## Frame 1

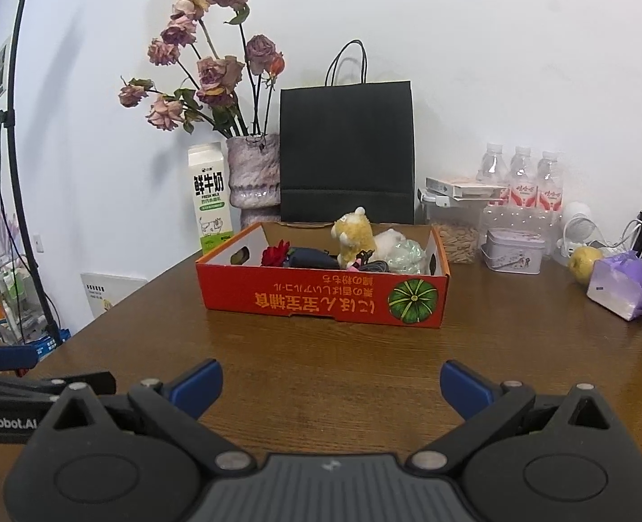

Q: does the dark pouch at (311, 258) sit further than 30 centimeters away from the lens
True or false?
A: True.
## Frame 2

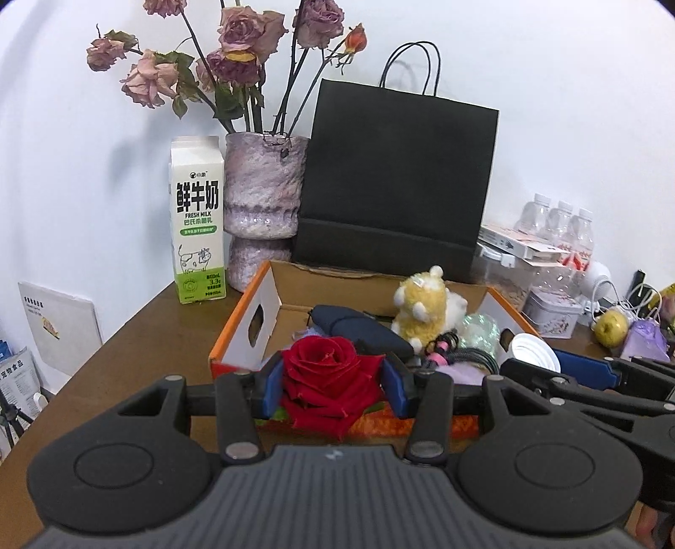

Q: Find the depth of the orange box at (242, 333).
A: 28.2 centimeters.
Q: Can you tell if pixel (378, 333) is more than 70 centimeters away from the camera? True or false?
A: False.
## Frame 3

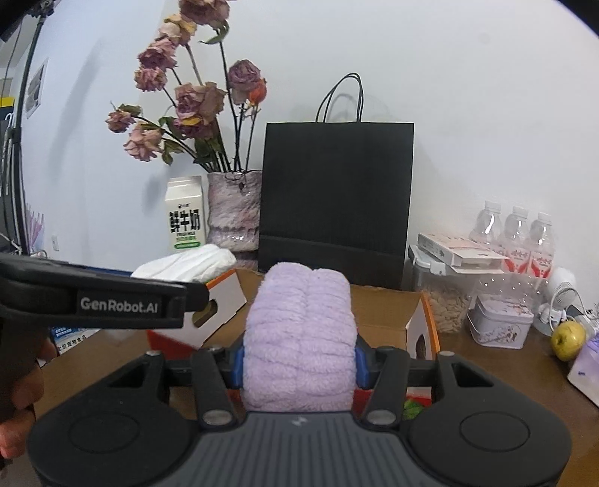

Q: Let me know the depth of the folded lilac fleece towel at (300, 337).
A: 10.5 centimeters.
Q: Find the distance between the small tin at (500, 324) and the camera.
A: 35.7 centimeters.
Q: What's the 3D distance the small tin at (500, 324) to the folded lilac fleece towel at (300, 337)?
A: 41.3 centimeters.
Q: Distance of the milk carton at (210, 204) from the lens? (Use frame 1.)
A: 63.7 centimeters.
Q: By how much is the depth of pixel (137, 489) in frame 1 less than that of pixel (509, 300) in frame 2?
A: 40.2 centimeters.
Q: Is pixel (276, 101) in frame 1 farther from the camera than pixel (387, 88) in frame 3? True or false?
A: True.
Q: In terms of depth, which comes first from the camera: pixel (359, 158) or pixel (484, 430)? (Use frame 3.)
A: Pixel (484, 430).
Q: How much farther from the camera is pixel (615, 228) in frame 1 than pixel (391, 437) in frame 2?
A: 29.6 centimeters.
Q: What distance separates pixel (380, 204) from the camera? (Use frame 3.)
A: 39.2 centimeters.
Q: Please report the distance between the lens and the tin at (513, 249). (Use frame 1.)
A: 51.8 centimeters.
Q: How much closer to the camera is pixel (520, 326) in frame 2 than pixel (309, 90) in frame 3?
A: 13.5 centimeters.
